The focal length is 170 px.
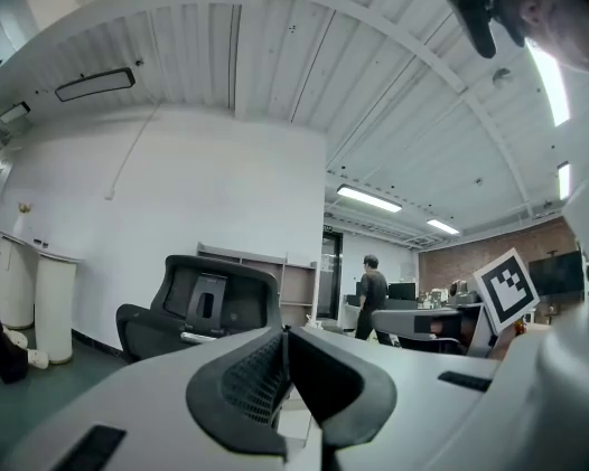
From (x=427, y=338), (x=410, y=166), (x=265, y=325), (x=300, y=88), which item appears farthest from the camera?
(x=410, y=166)

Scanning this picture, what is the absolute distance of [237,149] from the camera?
4.843 ft

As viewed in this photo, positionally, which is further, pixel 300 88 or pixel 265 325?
pixel 300 88

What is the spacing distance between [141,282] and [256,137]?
1.69 m

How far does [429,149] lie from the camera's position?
1801 mm

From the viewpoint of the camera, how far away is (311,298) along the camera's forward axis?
123.8 cm

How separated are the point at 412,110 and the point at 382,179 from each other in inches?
50.91

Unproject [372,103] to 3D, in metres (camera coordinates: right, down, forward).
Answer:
(0.821, -1.378, 1.439)

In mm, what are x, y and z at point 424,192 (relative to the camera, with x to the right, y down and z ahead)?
(2415, -806, 2687)

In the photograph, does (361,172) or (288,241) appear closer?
(288,241)

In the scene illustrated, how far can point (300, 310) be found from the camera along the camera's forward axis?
1.25m

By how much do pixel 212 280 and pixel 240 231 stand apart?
1.03m

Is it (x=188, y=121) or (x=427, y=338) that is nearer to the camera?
(x=427, y=338)

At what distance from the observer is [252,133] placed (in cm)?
157.3

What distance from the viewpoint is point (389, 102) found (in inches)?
54.56

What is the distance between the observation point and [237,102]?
1.34 meters

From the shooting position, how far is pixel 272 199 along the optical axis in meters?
1.45

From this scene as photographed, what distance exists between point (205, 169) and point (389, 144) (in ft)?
7.13

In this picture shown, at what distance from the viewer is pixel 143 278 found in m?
0.97

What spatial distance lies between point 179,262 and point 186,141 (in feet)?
5.20

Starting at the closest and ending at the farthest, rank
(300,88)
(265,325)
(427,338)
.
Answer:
(427,338) → (265,325) → (300,88)

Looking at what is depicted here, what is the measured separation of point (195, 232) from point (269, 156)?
3.250 feet

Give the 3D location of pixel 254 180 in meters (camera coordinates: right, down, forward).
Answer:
(-0.351, -0.495, 1.449)
